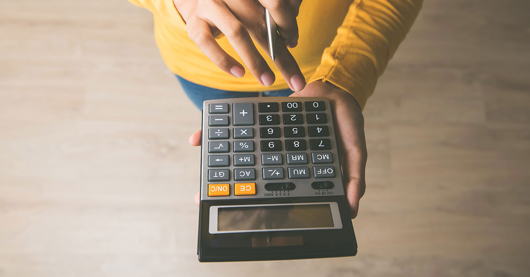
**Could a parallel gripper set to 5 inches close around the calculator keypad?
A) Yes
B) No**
B) No

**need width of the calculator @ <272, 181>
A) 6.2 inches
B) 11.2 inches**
A) 6.2 inches

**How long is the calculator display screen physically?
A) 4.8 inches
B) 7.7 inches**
A) 4.8 inches

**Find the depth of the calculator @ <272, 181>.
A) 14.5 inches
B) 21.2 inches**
B) 21.2 inches

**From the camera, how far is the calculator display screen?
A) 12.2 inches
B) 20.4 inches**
B) 20.4 inches

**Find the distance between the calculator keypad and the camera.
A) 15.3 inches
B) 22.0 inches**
B) 22.0 inches

